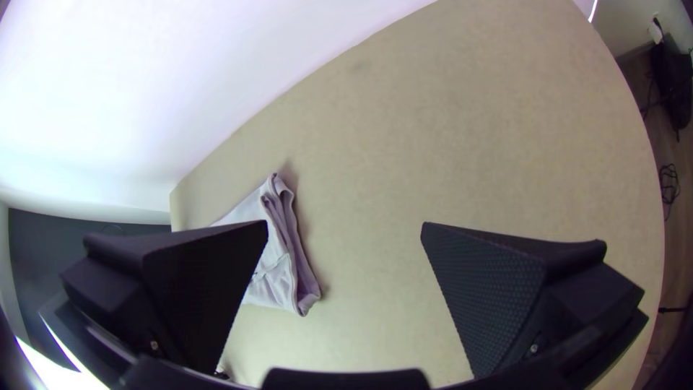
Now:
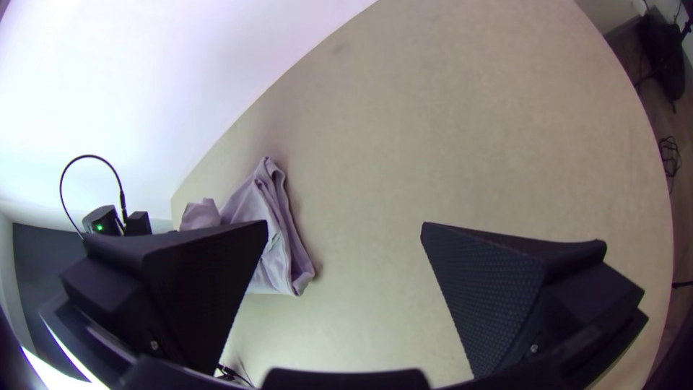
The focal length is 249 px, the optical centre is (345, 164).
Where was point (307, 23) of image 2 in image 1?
[325, 34]
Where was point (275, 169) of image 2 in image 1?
[283, 188]
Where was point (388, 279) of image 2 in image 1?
[394, 308]
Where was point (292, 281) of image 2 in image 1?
[298, 301]
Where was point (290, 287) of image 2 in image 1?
[295, 307]
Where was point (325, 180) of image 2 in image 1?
[337, 207]
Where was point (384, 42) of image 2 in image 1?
[408, 67]
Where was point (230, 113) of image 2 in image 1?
[236, 118]
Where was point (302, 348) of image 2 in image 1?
[303, 359]
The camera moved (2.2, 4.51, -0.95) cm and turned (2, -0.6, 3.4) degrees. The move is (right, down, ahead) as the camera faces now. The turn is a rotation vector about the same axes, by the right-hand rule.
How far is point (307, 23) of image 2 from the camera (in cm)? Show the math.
In image 1: (325, 34)
Lens distortion: too large to triangulate
Depth ≈ 34.2 cm
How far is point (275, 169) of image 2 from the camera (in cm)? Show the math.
In image 1: (283, 188)
Lens distortion: small
Without the rotation = (283, 188) rotated by (-2, 0.6, -3.4) degrees = (287, 200)
Disparity in y = 200 - 169 = 31 px
Pixels from centre = 200 - 164 = 36 px
Depth = (focal length * move down - pixels from centre * move ahead) / disparity = (249 * 4.51 - 36 * (-0.95)) / 31 = (1122.99 - (-34.2)) / 31 = 1157.19 / 31 = 37.3 cm
